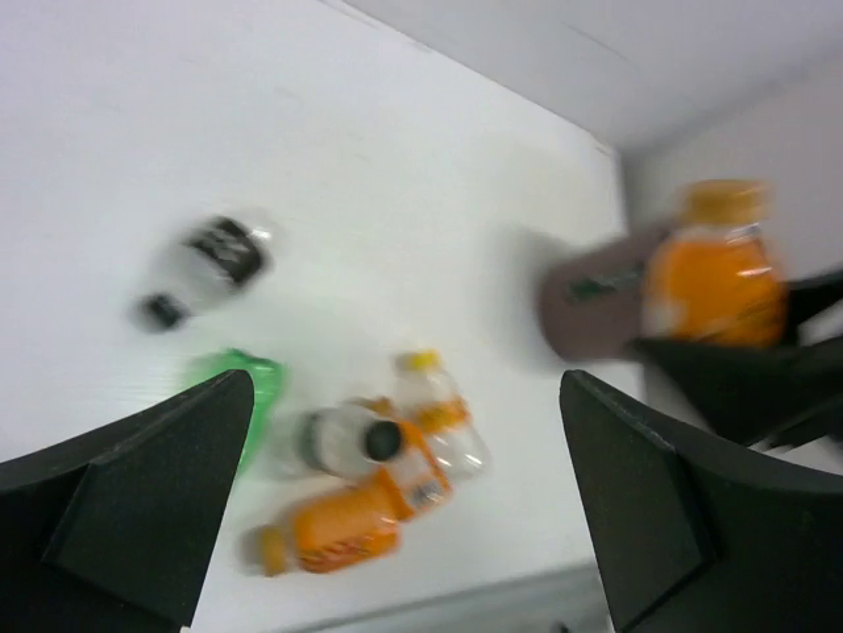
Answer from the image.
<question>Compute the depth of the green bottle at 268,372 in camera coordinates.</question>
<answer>Approx. 42.2 cm</answer>
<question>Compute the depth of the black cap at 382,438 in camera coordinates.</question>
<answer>Approx. 37.0 cm</answer>
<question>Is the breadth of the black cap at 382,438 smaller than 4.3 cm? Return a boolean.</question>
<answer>True</answer>
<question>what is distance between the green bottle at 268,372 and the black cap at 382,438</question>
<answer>Approx. 11.9 cm</answer>
